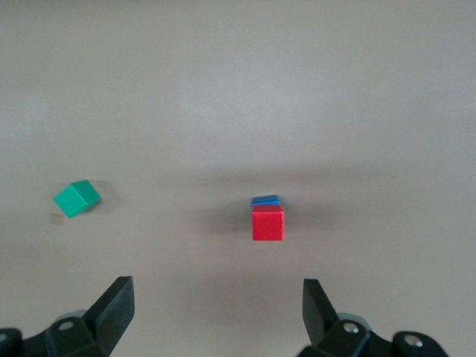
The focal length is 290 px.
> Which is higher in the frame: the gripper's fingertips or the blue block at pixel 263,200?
The blue block at pixel 263,200.
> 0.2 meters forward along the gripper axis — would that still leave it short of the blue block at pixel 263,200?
Yes.
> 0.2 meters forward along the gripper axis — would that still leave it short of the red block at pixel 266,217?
Yes.
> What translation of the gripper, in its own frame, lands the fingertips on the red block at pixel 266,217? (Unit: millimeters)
56 millimeters right, 34 millimeters down, 290 millimeters forward.
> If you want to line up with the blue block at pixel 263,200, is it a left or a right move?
Right.
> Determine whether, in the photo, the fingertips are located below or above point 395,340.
Above.
